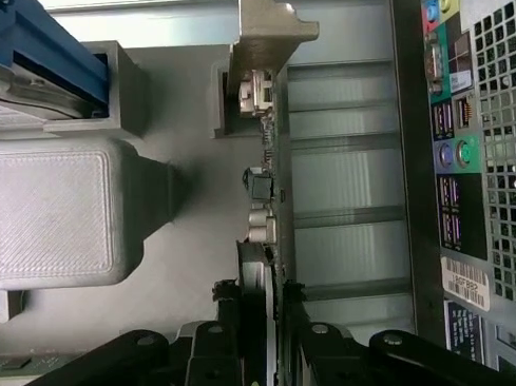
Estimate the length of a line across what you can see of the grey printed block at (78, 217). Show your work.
Actual size ≈ 2.8 cm
Edge pixels: (75, 138), (81, 285)
Size in pixels = √((81 − 75)² + (285 − 138)²) = 147 px
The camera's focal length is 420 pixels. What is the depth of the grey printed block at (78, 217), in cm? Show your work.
Distance = focal length × actual size ÷ size in pixels = 420 × 2.8 ÷ 147 = 8.0 cm
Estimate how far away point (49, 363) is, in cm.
20.4
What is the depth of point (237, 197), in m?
0.219
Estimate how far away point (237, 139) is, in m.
0.219
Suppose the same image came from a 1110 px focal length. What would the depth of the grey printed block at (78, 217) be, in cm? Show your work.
Distance = focal length × actual size ÷ size in pixels = 1110 × 2.8 ÷ 147 = 21.1 cm
